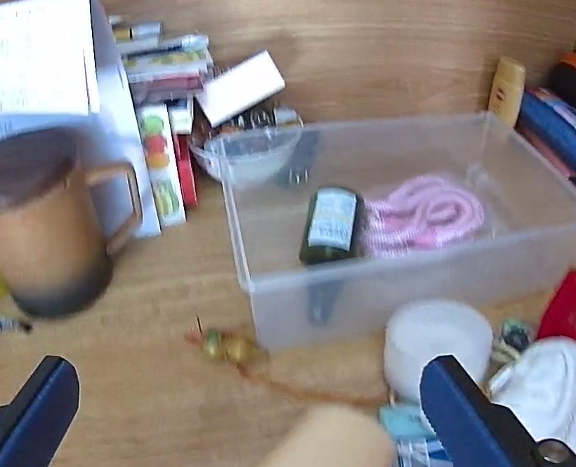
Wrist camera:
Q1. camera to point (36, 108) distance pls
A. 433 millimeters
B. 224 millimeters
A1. B

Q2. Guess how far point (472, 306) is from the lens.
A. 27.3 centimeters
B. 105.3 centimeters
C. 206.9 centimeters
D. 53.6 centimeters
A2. A

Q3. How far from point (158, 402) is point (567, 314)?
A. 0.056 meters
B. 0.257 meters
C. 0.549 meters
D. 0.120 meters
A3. B

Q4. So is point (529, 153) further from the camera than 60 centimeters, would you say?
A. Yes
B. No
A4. B

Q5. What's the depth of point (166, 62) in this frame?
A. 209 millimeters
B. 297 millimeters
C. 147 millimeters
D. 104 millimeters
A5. B

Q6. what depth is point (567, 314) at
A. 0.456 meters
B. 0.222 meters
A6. B

